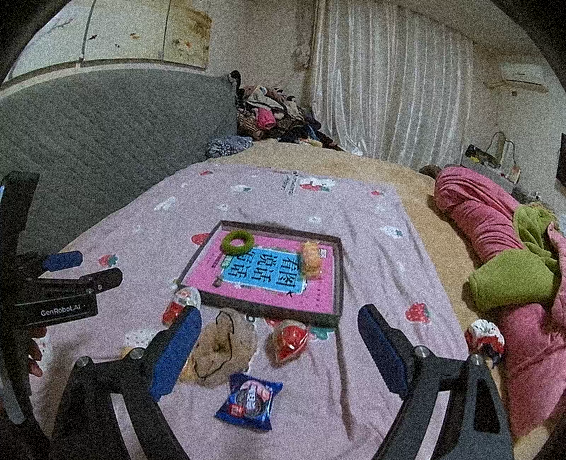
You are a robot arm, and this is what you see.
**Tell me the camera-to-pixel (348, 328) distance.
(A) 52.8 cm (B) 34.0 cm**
(B)

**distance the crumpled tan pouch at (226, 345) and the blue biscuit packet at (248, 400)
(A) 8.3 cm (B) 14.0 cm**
(A)

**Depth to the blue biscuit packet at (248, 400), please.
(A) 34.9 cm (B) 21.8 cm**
(B)

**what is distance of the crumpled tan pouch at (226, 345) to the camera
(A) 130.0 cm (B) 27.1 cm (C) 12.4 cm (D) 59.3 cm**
(B)

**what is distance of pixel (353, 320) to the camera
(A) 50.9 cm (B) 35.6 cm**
(B)

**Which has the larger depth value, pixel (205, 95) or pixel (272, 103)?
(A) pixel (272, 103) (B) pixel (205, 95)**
(A)

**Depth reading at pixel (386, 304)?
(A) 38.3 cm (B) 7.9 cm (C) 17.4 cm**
(A)

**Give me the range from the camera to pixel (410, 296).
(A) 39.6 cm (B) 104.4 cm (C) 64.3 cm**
(A)

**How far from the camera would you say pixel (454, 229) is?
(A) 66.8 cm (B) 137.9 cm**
(A)

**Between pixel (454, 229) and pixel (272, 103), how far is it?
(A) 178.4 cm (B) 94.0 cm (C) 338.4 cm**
(A)

